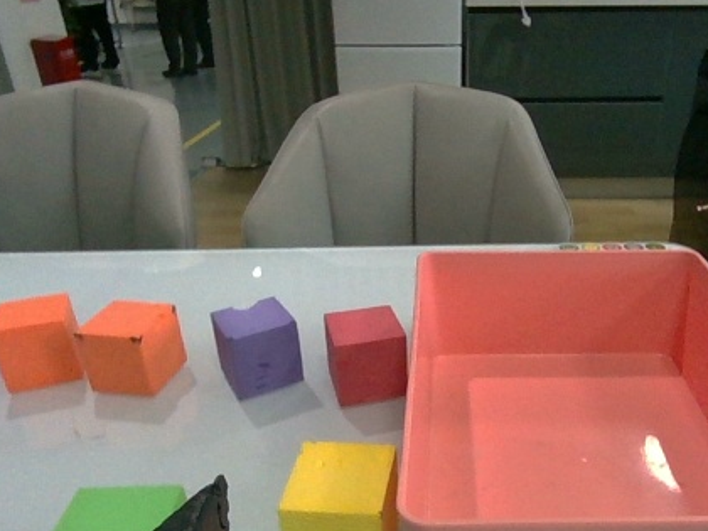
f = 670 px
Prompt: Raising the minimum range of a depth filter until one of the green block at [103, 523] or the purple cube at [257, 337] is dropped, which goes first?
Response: the green block

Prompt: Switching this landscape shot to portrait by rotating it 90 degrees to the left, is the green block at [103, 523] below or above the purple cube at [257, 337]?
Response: below

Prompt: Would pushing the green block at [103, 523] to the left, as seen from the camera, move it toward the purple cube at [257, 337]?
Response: no

